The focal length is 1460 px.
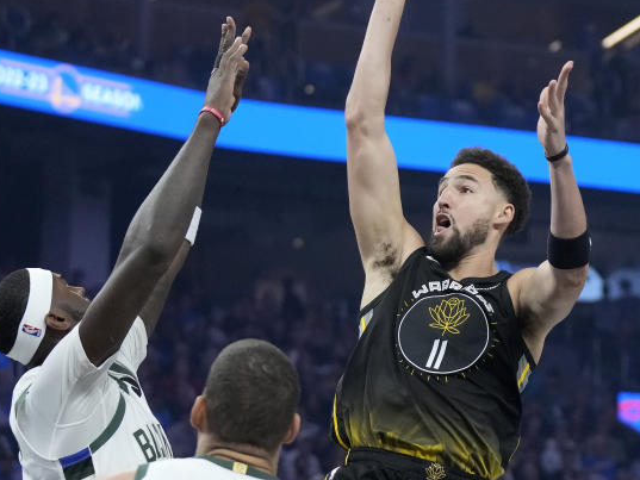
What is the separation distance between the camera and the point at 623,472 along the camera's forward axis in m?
18.3

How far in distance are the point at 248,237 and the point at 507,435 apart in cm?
2002

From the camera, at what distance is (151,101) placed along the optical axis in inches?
810

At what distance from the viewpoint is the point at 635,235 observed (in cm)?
2600

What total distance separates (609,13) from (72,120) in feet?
38.3

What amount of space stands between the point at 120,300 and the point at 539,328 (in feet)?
5.36

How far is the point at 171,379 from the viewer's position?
55.5ft

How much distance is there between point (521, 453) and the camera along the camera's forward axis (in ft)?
58.8

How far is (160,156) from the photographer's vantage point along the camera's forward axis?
73.1ft

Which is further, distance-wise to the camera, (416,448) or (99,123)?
(99,123)

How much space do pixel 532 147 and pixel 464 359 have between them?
18.2 metres

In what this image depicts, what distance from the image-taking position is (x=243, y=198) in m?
24.4

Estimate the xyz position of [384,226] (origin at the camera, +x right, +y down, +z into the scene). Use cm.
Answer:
(22, -5, 507)

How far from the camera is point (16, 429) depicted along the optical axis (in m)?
4.37

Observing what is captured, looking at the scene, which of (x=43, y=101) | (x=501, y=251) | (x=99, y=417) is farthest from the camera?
(x=501, y=251)

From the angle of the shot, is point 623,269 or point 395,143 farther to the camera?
point 623,269

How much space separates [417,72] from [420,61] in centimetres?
31

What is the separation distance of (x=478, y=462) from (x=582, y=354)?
1811 centimetres

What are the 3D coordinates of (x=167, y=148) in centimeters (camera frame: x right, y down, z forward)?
(-226, -136, 2166)

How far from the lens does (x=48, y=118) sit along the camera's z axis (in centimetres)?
2033

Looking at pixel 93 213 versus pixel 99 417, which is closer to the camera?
pixel 99 417

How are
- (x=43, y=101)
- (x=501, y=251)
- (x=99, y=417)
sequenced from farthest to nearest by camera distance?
1. (x=501, y=251)
2. (x=43, y=101)
3. (x=99, y=417)

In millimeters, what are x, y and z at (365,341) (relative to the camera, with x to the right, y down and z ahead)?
(150, 334, 4807)
